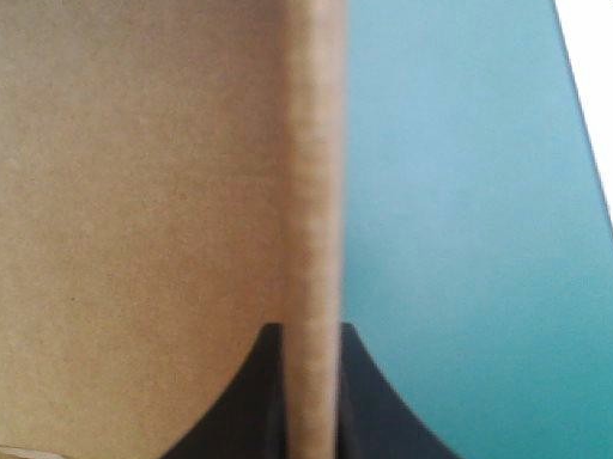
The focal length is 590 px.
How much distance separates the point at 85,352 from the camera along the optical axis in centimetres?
18.6

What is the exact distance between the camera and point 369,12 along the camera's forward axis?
0.238m

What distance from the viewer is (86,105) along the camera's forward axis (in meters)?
0.164

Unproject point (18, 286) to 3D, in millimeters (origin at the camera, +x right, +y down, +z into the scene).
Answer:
(-88, 17, 182)

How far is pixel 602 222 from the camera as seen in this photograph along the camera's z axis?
0.249 m

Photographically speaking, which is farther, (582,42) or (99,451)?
(582,42)

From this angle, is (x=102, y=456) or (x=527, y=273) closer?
(x=102, y=456)

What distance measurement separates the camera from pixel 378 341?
0.247m

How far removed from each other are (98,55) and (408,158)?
0.130 meters

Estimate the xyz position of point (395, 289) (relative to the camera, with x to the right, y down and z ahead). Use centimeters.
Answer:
(3.7, 2.5, 24.6)

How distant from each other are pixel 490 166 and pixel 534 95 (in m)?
0.034

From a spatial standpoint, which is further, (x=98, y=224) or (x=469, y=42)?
(x=469, y=42)

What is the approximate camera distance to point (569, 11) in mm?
244

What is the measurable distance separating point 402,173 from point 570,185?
70 mm

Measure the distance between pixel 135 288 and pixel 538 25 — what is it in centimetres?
18.8

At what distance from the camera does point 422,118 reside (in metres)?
0.241

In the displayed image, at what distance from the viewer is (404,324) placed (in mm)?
247

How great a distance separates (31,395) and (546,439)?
202 mm

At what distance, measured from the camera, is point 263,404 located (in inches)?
3.45

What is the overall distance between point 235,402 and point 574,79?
8.41 inches

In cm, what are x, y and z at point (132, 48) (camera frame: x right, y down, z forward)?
(-4.7, -4.9, 15.9)
